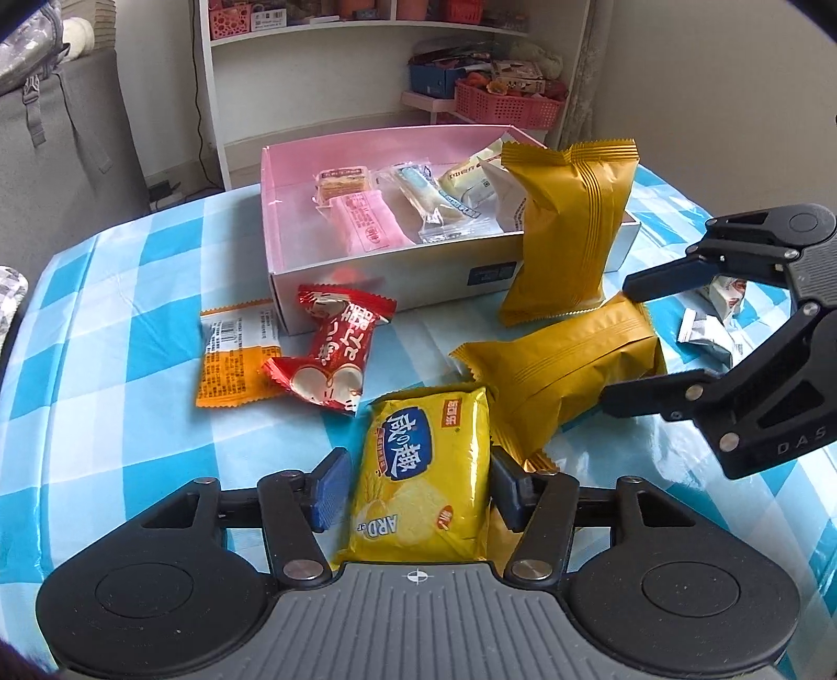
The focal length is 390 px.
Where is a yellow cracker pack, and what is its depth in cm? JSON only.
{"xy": [427, 482], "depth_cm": 13.1}
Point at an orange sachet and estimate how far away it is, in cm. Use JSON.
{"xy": [236, 361], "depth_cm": 18.5}
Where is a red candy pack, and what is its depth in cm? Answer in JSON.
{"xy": [335, 351], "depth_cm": 18.0}
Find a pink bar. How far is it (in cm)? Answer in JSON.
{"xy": [366, 223], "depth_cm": 23.7}
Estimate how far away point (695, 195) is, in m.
0.797
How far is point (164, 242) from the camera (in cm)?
26.2
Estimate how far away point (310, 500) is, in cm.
9.7
